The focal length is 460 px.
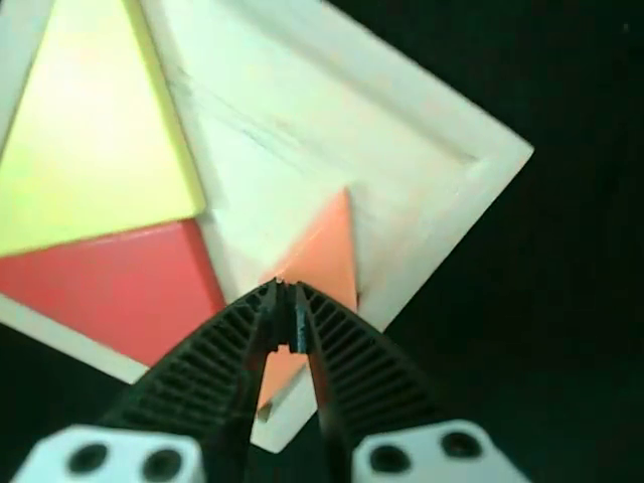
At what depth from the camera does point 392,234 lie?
126mm

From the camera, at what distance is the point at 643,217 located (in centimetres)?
12.2

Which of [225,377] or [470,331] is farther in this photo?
[470,331]

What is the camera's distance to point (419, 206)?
12.2cm

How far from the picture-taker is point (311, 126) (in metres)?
0.117

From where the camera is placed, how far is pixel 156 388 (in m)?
0.088

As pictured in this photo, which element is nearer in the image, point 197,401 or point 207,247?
point 197,401

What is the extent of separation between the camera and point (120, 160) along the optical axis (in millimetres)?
117

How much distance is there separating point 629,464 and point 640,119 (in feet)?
0.389

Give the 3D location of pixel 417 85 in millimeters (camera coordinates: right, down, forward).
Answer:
(24, -35, 108)

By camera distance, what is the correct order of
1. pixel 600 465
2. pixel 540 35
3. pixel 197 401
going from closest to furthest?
pixel 197 401, pixel 540 35, pixel 600 465

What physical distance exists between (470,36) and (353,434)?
0.091m

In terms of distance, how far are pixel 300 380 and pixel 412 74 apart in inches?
3.72

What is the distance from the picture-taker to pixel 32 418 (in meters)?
0.157

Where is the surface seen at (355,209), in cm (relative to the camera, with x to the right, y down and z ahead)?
(1.1, -0.7, 12.4)

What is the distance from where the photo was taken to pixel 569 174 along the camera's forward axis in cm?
11.9

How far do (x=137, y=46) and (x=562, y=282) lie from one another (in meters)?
0.128

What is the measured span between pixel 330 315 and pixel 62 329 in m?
0.085

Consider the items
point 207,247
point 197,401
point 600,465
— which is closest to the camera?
point 197,401

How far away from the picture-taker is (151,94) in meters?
0.114

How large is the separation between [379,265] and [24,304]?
104 mm

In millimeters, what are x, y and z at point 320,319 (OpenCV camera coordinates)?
(1, 21, 114)

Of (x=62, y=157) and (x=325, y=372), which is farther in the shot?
(x=62, y=157)
